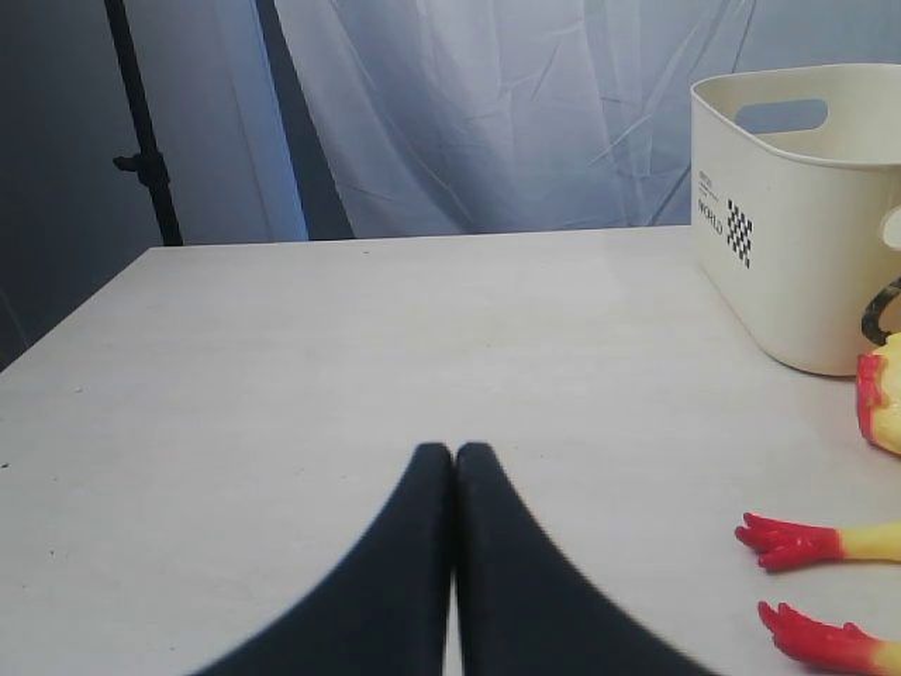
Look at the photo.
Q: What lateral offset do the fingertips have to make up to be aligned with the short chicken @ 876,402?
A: right: 0.230 meters
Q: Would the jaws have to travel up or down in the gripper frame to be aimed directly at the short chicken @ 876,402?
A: down
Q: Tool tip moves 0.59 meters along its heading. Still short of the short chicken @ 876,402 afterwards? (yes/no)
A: no
